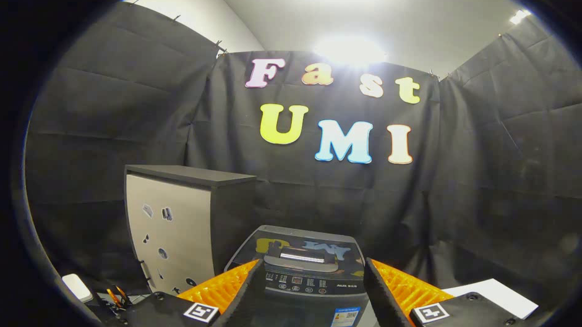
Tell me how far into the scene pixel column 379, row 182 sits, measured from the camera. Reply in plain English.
112 cm, roughly.
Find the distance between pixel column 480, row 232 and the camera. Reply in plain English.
The camera is 58 cm from pixel column 480, row 232.
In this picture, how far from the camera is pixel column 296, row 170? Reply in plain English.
Approximately 124 cm.
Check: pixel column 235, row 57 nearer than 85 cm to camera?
No.
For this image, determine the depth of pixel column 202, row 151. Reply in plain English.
Roughly 126 cm from the viewpoint.
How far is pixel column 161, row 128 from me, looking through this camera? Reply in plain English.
Its depth is about 107 cm.
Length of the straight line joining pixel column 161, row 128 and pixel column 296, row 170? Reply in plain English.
Looks like 93 cm.
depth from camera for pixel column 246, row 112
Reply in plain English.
Pixel column 246, row 112 sits about 133 cm away.
